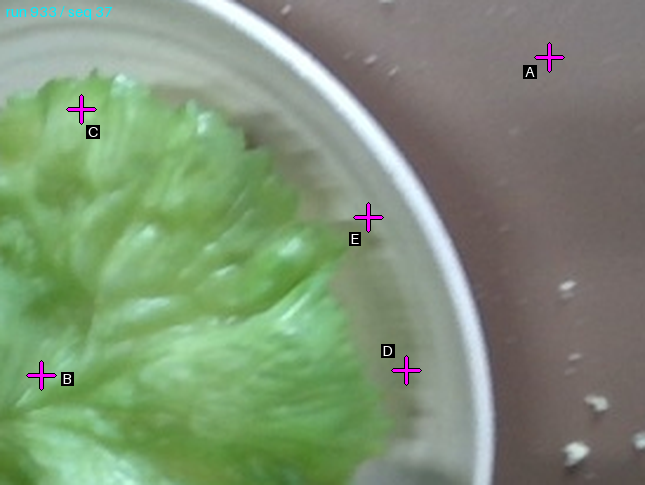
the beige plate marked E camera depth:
7.6 inches
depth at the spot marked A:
7.4 inches
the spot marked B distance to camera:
7.6 inches
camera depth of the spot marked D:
7.9 inches
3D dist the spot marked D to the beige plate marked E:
1.4 inches
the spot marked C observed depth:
7.3 inches
